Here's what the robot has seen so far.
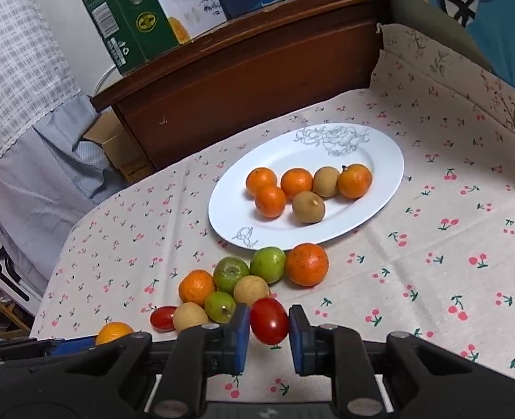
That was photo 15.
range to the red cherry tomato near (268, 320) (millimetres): 136
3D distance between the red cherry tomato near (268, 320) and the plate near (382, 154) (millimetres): 236
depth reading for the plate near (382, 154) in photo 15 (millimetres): 311
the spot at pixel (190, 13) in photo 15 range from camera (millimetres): 473
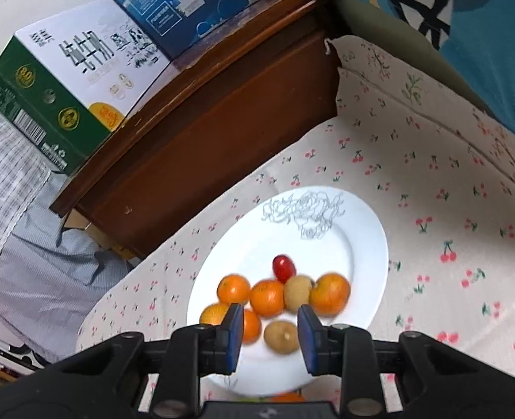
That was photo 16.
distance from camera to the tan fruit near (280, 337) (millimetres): 223
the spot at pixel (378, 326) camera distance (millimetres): 208
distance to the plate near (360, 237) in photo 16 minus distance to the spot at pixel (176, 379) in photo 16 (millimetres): 191
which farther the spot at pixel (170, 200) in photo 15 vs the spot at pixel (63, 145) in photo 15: spot at pixel (63, 145) in photo 15
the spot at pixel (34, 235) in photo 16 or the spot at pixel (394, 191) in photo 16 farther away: spot at pixel (34, 235) in photo 16
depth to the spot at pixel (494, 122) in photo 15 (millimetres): 237
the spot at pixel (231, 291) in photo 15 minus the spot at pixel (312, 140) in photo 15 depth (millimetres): -142
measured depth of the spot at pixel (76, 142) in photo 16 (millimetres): 383
